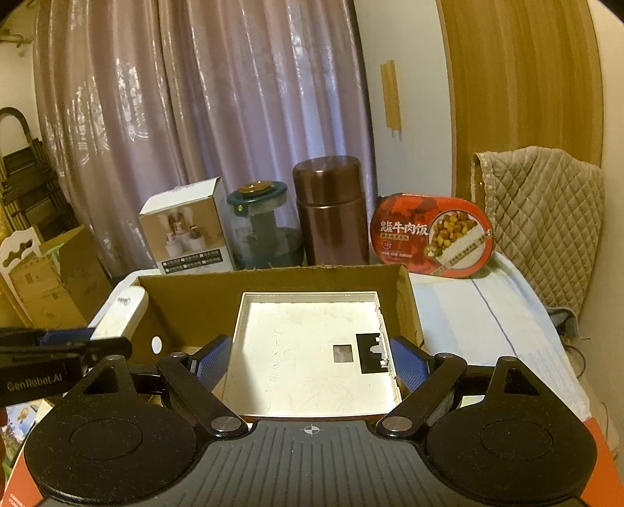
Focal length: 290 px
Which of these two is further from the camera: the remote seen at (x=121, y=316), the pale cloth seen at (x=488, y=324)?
the pale cloth
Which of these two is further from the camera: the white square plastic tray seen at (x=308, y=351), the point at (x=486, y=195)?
the point at (x=486, y=195)
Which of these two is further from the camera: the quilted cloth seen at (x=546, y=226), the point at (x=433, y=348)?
the quilted cloth seen at (x=546, y=226)
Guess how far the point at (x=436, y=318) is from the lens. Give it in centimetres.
37.9 cm
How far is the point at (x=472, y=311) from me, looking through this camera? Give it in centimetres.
37.5 cm
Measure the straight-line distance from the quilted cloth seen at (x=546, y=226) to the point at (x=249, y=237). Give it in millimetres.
601 mm
